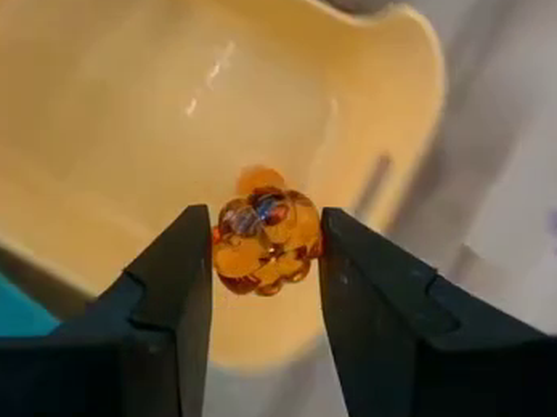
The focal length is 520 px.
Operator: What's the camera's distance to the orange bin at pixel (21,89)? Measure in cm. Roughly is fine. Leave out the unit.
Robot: 25
